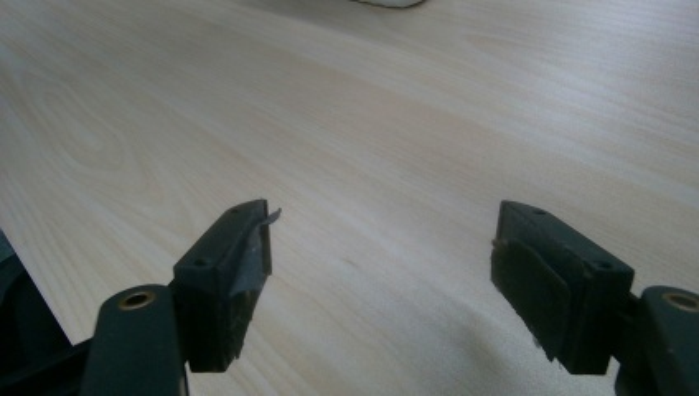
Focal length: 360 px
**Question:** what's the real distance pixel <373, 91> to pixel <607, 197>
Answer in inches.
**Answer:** 5.0 inches.

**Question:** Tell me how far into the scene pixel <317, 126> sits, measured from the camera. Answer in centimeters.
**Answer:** 19.9 centimeters.

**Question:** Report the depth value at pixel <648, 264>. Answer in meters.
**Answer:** 0.132 meters.

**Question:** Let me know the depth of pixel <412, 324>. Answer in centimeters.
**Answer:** 13.2 centimeters.

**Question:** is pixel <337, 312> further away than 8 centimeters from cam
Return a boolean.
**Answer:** True

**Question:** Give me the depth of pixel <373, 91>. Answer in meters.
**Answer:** 0.209 meters.

